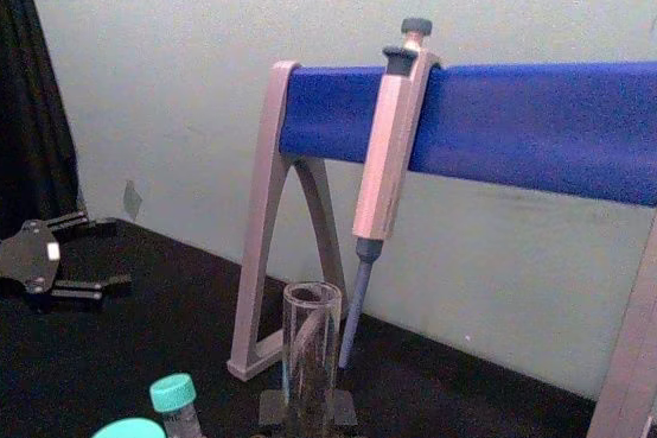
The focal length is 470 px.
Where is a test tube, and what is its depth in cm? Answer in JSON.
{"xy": [308, 310], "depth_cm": 12.7}
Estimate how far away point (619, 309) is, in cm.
36.2
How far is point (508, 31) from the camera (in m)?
0.35
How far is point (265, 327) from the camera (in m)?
0.52
